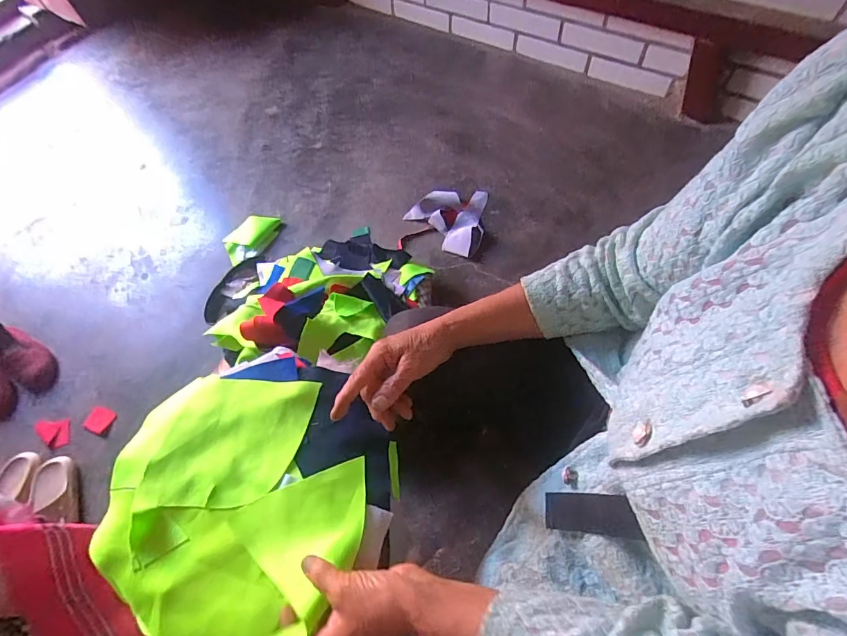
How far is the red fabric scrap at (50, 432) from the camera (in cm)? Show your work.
Edges: (34, 430), (70, 430)
Real size: about 8.0 cm
Size in the image = 70 - 34 = 36 px
Focal length: about 430 px
Distance from the camera = focal length * real size / size in the image = 430 * 8.0 / 36 = 95.6 cm
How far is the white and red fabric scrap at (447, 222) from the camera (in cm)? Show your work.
Edges: (403, 217), (481, 217)
Real size: about 20.6 cm
Size in the image = 481 - 403 = 78 px
Distance from the camera = focal length * real size / size in the image = 430 * 20.6 / 78 = 113.6 cm
